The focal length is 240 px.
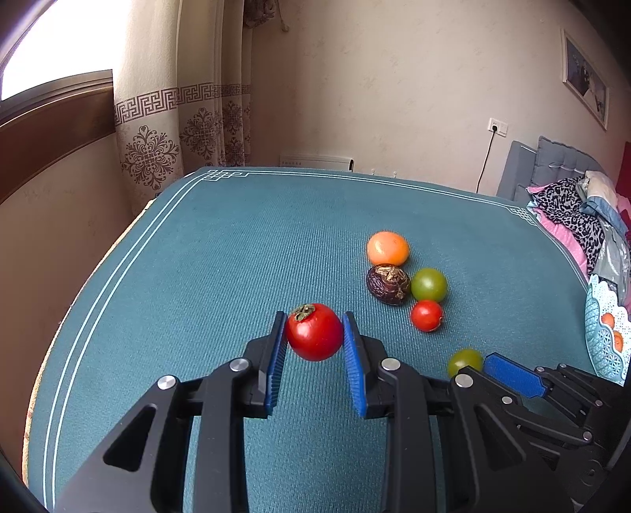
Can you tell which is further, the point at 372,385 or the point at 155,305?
the point at 155,305

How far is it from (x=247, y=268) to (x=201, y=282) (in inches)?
1.81

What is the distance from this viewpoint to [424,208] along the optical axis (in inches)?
13.94

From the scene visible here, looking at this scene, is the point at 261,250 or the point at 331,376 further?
the point at 261,250

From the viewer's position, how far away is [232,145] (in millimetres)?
887

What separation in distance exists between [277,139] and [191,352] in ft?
4.30

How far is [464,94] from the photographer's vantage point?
971 mm

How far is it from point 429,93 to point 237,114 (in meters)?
1.03

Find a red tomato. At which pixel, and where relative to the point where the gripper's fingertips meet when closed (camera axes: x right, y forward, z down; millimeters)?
[314, 332], offset (1, -23, -1)

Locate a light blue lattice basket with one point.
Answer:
(605, 336)

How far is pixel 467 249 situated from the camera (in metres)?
0.28

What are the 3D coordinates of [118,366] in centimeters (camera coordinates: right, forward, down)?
(-15.3, 13.0, 8.4)

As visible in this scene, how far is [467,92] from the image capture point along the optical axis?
960 millimetres

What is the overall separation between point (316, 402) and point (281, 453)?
4.3 centimetres

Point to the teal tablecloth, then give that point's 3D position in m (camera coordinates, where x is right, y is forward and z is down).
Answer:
(237,257), at (-0.075, 0.232, -0.002)

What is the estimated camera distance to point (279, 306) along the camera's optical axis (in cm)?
19.5

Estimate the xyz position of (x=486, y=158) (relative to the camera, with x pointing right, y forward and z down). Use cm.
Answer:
(115.5, 121.1, -67.5)

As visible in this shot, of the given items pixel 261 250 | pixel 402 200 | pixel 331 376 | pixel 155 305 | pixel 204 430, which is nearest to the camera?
pixel 204 430

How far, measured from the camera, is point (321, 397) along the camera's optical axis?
142 mm

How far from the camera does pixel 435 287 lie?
19.1cm
